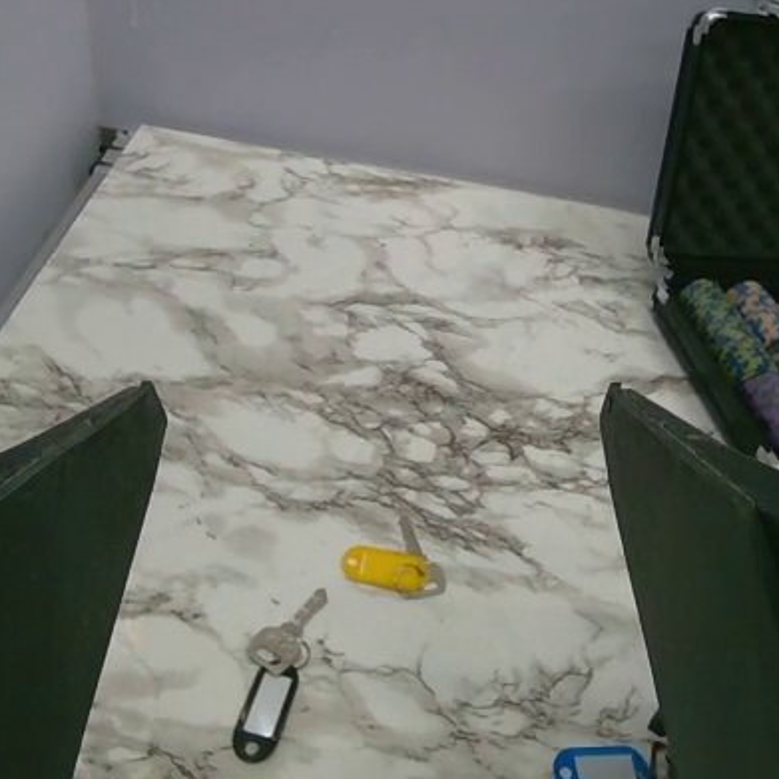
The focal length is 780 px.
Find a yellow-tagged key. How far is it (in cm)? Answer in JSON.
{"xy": [397, 570], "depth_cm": 43.9}
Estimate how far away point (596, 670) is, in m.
0.42
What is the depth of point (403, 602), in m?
0.43
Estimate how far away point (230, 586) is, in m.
0.42
